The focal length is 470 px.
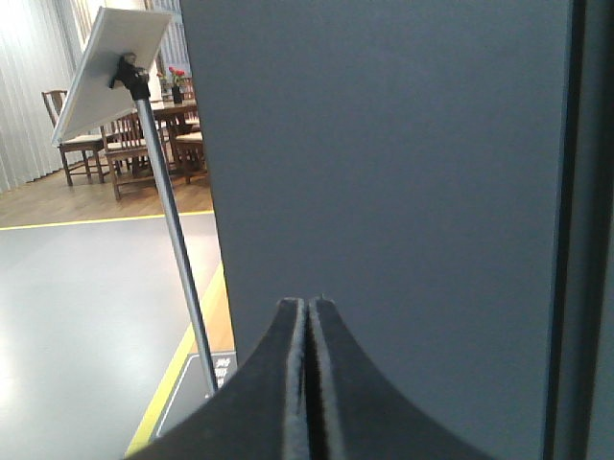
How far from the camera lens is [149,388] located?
155.7 cm

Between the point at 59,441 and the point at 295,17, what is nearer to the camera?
the point at 295,17

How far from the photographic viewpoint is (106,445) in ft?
4.420

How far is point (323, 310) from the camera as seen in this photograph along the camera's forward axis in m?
0.107

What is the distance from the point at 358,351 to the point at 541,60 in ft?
1.539

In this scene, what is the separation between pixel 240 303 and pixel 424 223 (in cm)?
23.4

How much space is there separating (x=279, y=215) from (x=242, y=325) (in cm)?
14.8

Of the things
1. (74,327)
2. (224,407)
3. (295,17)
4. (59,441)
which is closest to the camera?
(224,407)

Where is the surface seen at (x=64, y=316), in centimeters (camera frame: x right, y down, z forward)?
(-108.9, 45.3, 210.4)

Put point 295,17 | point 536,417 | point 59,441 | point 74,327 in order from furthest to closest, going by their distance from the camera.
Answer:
1. point 74,327
2. point 59,441
3. point 536,417
4. point 295,17

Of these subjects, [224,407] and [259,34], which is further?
[259,34]

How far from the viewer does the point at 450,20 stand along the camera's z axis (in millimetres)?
462

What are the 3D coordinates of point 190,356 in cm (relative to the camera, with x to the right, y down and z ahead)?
(-42.7, 50.8, 168.8)

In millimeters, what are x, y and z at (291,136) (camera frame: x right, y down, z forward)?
(-20, -84, 506)

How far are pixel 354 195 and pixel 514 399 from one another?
1.082 feet

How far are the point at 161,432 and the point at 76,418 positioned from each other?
1.027 feet

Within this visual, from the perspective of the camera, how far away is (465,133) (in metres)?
0.504

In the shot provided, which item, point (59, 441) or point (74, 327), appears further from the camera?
point (74, 327)

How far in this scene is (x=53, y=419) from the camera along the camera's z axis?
147.8 centimetres

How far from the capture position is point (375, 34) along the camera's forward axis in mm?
479

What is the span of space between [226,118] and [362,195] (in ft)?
0.550

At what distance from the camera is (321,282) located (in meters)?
0.554

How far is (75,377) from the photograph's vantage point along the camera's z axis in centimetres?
167.1
